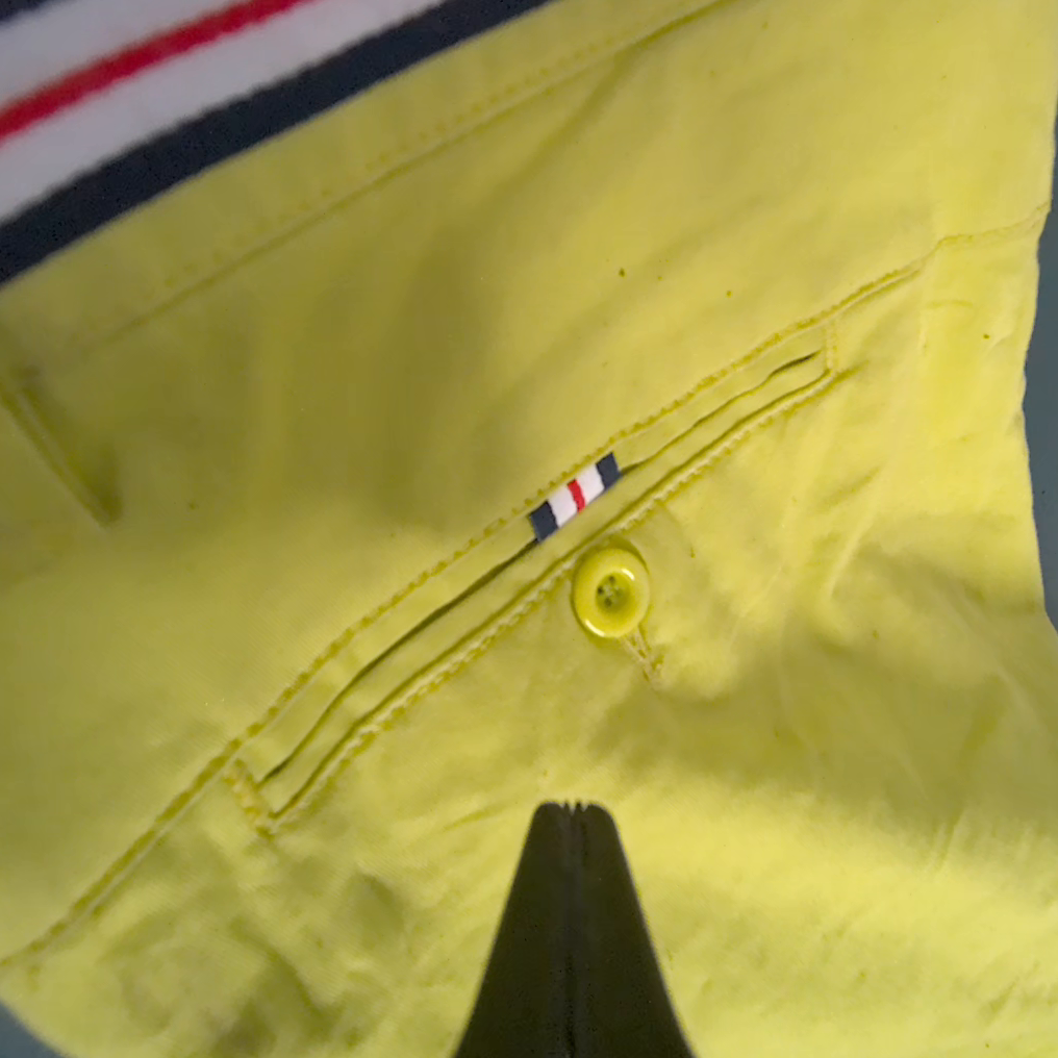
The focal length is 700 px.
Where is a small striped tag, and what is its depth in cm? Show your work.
Location: (556, 511)
Edges: (533, 529), (616, 463)
Span in the image = √((616 − 533)² + (529 − 463)²) = 106 px
Actual span ≈ 1.7 cm
Depth = focal length × actual span / span in the image = 700 × 1.7 / 106 = 11.2 cm
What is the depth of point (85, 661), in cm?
8.0
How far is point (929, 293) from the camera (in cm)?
14.7
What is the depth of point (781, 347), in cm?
12.9
